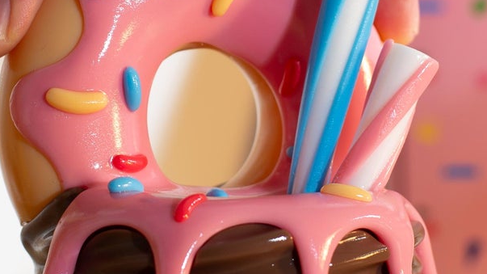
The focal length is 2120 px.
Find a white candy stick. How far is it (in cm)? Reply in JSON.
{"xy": [387, 116], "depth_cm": 50.1}
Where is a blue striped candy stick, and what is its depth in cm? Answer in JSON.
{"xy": [333, 70], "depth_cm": 49.9}
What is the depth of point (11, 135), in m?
0.510
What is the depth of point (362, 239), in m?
0.488
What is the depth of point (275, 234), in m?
0.477
